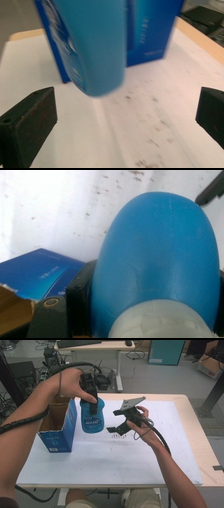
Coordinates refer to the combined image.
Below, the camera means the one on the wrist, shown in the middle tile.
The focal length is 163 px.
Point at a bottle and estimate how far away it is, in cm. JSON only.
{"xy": [159, 260], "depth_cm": 6.7}
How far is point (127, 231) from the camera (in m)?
0.073
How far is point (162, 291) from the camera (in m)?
0.064
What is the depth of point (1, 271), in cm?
23.7
